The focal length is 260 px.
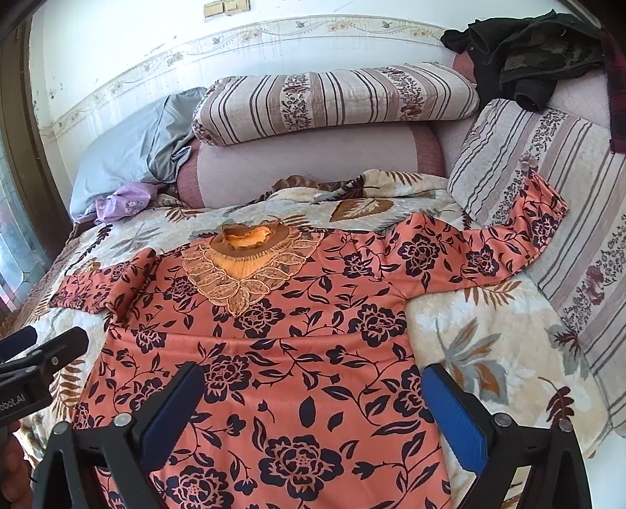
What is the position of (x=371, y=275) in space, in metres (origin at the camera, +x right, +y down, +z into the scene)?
(0.092, 0.032, 0.404)

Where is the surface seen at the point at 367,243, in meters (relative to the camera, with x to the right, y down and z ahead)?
(0.100, -0.021, 0.472)

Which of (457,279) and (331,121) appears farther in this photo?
(331,121)

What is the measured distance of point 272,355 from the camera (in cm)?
30.2

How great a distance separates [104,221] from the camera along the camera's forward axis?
0.614m

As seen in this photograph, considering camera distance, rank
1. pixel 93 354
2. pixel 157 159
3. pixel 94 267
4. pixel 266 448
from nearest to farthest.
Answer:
pixel 266 448, pixel 93 354, pixel 94 267, pixel 157 159

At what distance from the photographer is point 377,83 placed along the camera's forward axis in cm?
53.5

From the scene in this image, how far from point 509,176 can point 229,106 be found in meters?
0.655

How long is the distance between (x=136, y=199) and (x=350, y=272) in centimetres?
66.2

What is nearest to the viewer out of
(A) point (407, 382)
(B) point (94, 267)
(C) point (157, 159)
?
(A) point (407, 382)

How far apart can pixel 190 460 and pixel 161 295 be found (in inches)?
12.20

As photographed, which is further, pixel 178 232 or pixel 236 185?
pixel 236 185

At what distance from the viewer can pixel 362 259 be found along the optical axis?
437 millimetres

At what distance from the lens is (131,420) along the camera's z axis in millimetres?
56

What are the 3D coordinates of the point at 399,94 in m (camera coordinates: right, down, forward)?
(0.206, -0.392, 0.524)

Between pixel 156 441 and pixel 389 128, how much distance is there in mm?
787

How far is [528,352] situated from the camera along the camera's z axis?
25.4cm

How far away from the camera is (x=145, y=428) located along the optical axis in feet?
0.180

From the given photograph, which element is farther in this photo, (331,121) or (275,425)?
(331,121)

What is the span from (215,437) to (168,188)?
0.760m

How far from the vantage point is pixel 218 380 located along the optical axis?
0.889ft

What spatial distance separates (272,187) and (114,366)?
1.881ft

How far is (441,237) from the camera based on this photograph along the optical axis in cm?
43.3
